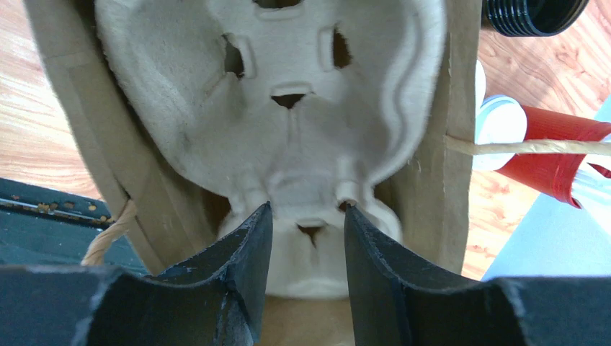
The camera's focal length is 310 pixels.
Which sits further from the lens, the point at (285, 262) or the point at (393, 245)? Answer in a sentence.

Given the point at (393, 245) and the point at (285, 262), the farther one from the lens is the point at (285, 262).

State how much farther from the camera the point at (555, 131) is than the point at (81, 163). Measure in cm. Answer in a sentence.

Along the depth axis, the point at (555, 131) lies beyond the point at (81, 163) by 6.3 cm.

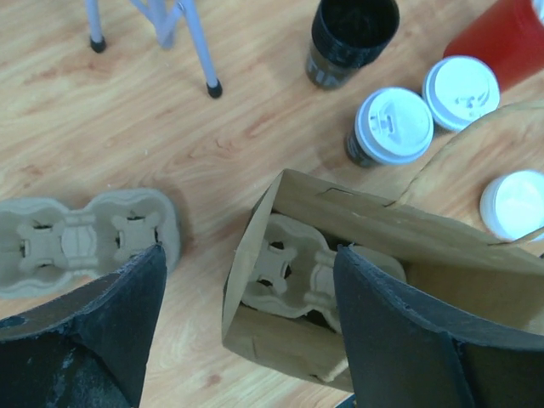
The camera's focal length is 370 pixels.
Which sits further from the lens, the point at (428, 260) or the point at (108, 96)? Answer in a sentence.

Given the point at (108, 96) and the point at (428, 260), the farther one from the lens is the point at (108, 96).

State how much farther from the camera the point at (432, 150) is than the point at (64, 240). Measure in cm. Answer in a sentence.

Along the depth axis, the point at (432, 150) lies beyond the point at (64, 240) by 15.1 cm.

